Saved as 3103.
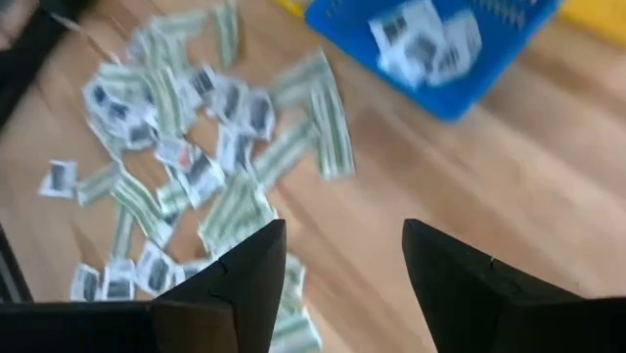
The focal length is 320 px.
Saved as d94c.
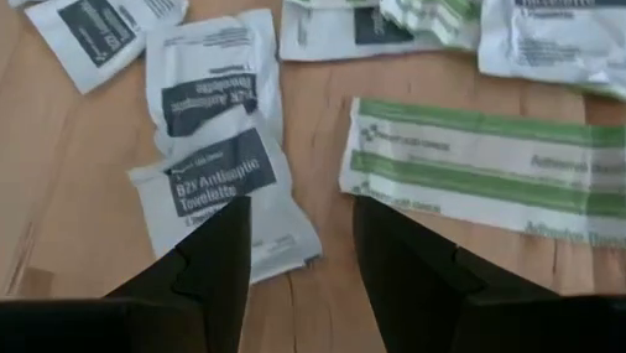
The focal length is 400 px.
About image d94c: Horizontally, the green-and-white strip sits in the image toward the right.
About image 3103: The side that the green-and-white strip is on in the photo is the left.
